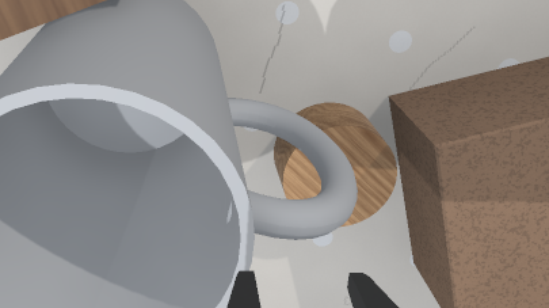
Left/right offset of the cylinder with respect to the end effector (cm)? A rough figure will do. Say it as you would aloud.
four centimetres to the right
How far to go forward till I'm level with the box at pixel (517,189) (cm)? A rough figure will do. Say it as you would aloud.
eight centimetres
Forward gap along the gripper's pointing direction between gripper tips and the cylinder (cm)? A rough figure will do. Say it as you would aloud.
ten centimetres
